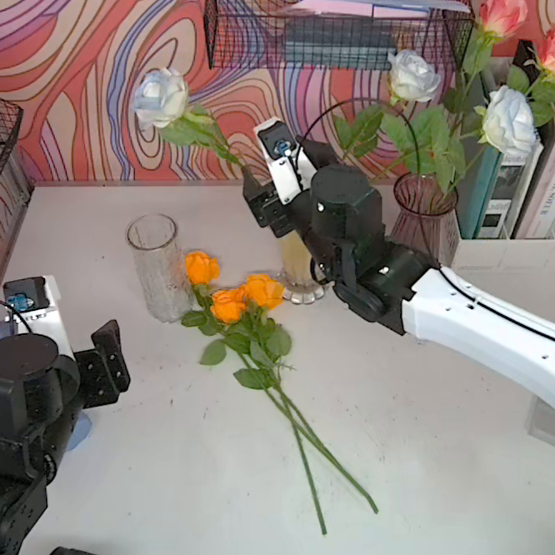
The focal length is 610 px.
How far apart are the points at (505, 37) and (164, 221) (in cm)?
56.4
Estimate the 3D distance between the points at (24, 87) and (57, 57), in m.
0.092
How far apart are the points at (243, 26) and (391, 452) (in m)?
0.715
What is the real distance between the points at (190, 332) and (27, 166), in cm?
51.8
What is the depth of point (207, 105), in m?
1.120
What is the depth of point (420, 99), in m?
0.825
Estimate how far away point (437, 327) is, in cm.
57.5
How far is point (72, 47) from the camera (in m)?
1.037
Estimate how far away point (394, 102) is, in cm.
81.8
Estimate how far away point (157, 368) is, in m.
0.978
